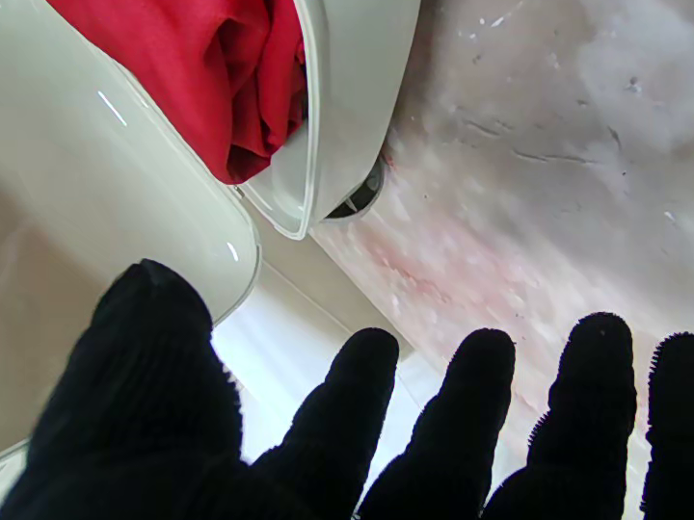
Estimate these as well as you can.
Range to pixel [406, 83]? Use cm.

Around 21.8 centimetres.

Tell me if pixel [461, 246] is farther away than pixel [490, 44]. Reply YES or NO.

YES.

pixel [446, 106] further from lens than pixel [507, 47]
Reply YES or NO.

YES.

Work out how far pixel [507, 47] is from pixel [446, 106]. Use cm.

Roughly 4.3 centimetres.

